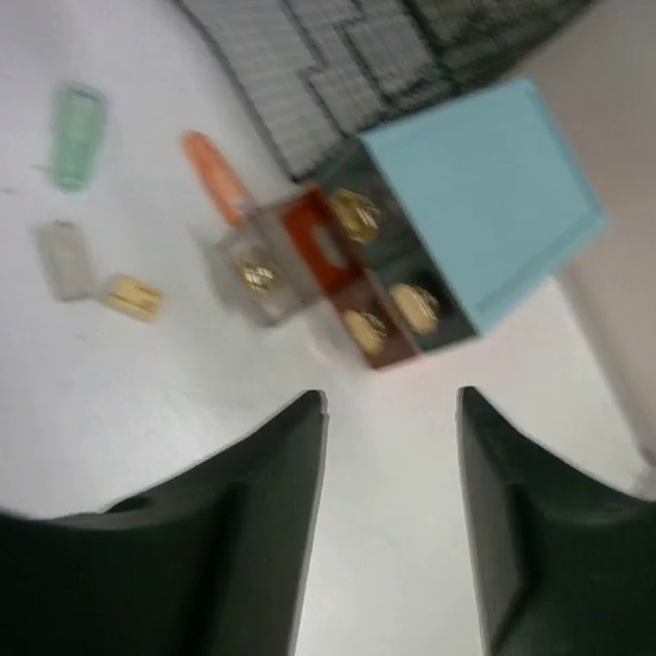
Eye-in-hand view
the eraser seen at column 62, row 239 len - 2.3 in.
the small yellow block seen at column 129, row 297 grip opening - 1.0 in.
the small yellow block seen at column 129, row 297 size along longest axis - 1.4 in.
